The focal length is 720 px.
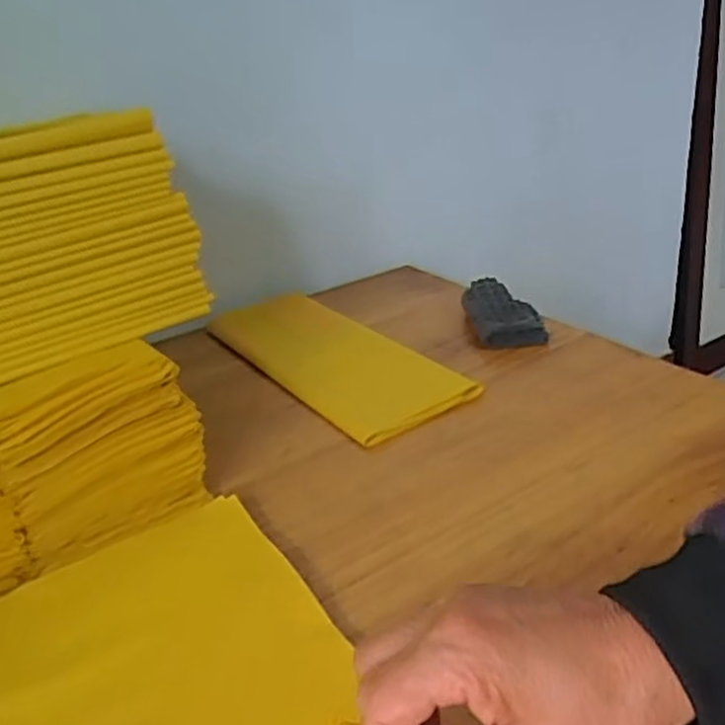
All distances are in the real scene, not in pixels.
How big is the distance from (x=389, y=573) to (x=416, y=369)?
0.24 meters

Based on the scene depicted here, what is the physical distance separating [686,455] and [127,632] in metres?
0.38

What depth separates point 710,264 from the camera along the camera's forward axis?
1.45m

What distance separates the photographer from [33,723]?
1.139 feet

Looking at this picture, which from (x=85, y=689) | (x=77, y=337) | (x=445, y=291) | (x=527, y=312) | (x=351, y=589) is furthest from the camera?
(x=445, y=291)

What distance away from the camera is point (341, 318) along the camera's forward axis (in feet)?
2.50

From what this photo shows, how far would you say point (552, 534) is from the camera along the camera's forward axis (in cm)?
45.4

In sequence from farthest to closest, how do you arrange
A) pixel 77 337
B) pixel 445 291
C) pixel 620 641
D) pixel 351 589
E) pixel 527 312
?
pixel 445 291, pixel 527 312, pixel 77 337, pixel 351 589, pixel 620 641

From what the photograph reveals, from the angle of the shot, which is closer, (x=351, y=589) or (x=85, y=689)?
(x=85, y=689)

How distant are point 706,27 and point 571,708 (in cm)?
119.5

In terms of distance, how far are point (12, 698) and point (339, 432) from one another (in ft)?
0.97

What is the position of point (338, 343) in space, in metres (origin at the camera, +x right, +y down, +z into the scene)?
(-0.024, -0.019, 0.704)

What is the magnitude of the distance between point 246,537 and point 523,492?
0.19 m

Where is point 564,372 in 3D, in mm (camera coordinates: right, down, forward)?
(177, 9, 634)

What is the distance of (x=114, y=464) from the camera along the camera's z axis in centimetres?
47.0

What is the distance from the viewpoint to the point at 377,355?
66.8 centimetres

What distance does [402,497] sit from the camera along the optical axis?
500 mm

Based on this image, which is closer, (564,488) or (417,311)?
(564,488)

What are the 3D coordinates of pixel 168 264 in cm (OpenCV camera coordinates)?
(-13.3, -6.7, 49.5)

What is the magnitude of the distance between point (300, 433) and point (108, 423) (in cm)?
17.6

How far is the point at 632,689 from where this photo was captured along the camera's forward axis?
0.24 metres

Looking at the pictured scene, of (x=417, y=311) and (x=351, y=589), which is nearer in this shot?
(x=351, y=589)

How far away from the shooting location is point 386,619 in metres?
0.41
